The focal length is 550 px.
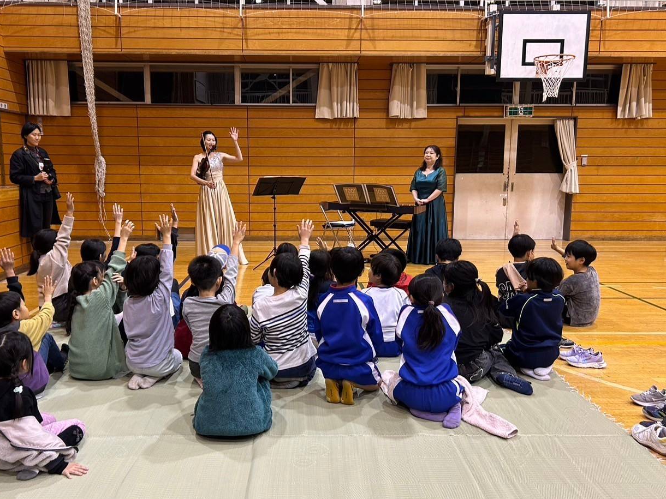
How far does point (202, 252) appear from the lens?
21.3 feet

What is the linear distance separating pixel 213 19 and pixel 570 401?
658cm

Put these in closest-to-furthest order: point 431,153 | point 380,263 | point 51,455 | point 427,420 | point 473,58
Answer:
point 51,455 < point 427,420 < point 380,263 < point 431,153 < point 473,58

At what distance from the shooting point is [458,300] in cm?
329

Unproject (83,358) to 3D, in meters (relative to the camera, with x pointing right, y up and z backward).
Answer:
(-1.50, -0.66, -3.27)

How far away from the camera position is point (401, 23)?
7.70 metres

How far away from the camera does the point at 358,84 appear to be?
8.82 m

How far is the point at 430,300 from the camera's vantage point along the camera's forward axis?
2810 mm

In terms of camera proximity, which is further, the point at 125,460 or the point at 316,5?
the point at 316,5

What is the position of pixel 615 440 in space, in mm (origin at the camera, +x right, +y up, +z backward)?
(1359, -923, -2735)

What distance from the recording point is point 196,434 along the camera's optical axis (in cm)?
269

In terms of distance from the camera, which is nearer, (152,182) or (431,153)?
(431,153)

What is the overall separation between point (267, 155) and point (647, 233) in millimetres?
6420

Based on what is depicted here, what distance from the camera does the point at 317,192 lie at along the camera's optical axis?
356 inches

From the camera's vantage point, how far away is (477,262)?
7238 mm

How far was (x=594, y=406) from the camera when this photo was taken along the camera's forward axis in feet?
10.2

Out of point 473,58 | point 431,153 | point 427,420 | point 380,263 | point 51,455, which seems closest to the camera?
point 51,455

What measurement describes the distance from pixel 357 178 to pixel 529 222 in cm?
304

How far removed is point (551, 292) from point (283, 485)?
2050 mm

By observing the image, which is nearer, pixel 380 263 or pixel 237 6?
pixel 380 263

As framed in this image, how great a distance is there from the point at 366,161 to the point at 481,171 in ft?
6.40

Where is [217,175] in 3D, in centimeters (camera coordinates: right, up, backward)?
(-133, 85, -631)

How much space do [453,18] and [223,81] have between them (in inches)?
143
